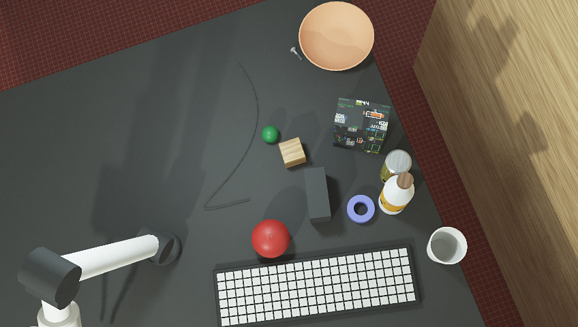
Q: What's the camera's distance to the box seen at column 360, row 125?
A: About 1.20m
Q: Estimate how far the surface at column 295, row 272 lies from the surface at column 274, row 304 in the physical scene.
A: About 0.08m
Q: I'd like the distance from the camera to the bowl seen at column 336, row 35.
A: About 1.42m
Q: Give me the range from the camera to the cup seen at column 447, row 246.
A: About 1.29m
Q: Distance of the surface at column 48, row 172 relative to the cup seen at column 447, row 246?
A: About 0.93m
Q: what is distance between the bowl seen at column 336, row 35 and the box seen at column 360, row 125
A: About 0.32m
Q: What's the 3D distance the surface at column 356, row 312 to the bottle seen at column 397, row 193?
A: About 0.29m
